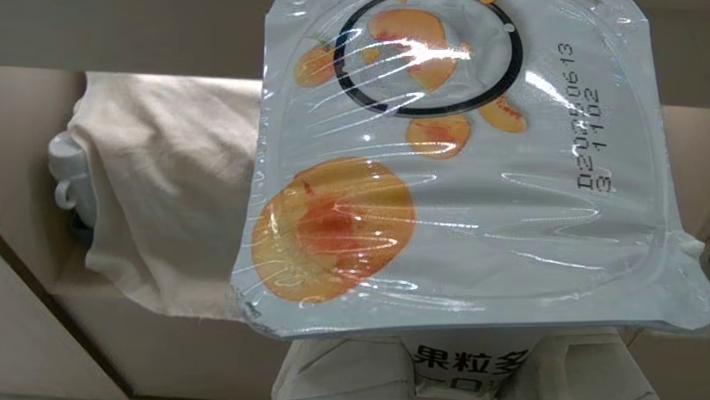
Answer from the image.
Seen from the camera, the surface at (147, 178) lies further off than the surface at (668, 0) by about 38.4cm.
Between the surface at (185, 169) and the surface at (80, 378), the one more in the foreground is the surface at (185, 169).
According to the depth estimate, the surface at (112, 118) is 77.3cm from the camera.
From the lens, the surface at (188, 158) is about 75.1cm away.
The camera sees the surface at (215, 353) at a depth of 89.9cm.
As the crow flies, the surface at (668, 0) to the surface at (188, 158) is 58.0cm.
